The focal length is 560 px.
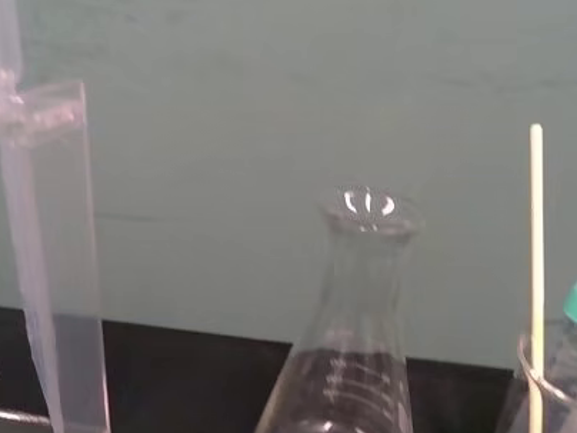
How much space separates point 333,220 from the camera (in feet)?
0.71

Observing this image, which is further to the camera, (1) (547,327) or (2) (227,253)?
(2) (227,253)

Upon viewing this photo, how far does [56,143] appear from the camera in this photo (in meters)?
0.21

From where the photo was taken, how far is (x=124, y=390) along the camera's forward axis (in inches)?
12.80

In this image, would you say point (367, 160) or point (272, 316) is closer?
point (367, 160)

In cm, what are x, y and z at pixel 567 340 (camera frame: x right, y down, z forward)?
(12.1, 5.4, 24.7)

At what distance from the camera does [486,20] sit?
542mm

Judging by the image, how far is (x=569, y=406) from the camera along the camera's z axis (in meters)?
0.21

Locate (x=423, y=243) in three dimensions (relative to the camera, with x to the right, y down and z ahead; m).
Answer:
(0.146, 0.031, 0.623)

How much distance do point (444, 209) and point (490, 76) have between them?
0.14 m

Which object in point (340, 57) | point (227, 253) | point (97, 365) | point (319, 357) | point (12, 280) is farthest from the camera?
point (12, 280)

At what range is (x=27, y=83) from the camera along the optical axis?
2.010 feet

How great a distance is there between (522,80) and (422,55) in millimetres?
96

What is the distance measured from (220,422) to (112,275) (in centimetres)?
41.9

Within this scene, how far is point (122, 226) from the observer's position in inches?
25.80

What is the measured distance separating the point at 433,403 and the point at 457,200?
0.30 m

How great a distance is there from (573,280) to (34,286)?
0.57m

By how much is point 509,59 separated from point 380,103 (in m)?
0.12

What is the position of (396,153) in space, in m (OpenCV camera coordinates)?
(0.109, -0.063, 0.593)

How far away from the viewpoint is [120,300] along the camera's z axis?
694mm

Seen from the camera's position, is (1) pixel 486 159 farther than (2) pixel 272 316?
No

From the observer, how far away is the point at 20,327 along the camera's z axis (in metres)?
0.38

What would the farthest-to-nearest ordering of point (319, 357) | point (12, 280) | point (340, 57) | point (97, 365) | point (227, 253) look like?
1. point (12, 280)
2. point (227, 253)
3. point (340, 57)
4. point (97, 365)
5. point (319, 357)
